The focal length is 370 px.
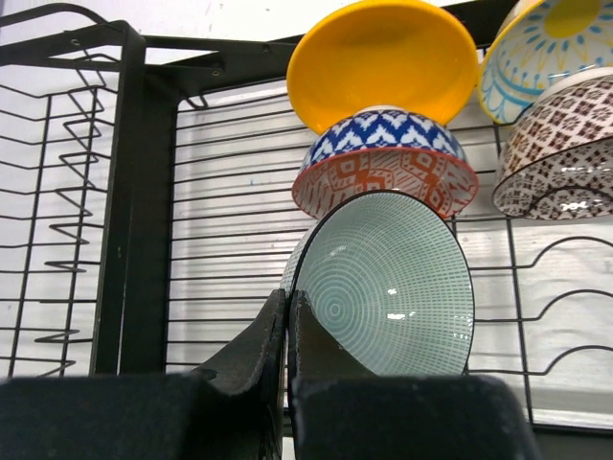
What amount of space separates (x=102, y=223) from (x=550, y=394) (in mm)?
420

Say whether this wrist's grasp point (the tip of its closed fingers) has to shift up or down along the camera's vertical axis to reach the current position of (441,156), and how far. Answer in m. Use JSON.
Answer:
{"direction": "up", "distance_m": 0.066}

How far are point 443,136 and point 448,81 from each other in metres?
0.067

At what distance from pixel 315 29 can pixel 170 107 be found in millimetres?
180

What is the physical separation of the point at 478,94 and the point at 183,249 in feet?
0.903

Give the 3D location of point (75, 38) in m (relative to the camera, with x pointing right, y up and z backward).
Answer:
(-0.168, 0.137, -0.261)

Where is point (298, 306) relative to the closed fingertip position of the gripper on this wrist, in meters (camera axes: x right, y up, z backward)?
(0.004, 0.001, 0.027)

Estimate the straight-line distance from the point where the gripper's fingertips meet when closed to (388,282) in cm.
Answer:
7.1

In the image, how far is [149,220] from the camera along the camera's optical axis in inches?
12.09

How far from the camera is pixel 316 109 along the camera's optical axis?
10.62 inches

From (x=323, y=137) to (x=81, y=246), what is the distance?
301mm

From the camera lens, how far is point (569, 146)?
0.575 feet

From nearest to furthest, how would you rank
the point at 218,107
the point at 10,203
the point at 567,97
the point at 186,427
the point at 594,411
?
the point at 186,427 → the point at 567,97 → the point at 594,411 → the point at 218,107 → the point at 10,203

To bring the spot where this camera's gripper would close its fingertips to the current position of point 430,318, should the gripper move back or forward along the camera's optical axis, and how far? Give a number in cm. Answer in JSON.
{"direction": "forward", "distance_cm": 5.2}

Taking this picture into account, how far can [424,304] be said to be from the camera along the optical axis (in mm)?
202

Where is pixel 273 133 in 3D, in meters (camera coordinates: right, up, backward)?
(-0.036, 0.091, -0.343)

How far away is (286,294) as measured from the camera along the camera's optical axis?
136mm

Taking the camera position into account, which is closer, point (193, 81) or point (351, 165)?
point (351, 165)

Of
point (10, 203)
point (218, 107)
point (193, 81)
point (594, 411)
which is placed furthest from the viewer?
point (10, 203)

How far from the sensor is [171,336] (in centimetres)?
33.6

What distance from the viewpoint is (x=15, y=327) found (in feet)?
1.259

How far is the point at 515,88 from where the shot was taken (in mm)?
265

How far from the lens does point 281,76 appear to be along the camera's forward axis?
321mm

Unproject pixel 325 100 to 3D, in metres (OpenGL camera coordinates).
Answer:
(0.009, 0.095, -0.267)

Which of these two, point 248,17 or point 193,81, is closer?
point 193,81

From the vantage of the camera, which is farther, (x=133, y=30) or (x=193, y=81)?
(x=193, y=81)

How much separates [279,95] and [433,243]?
0.721 feet
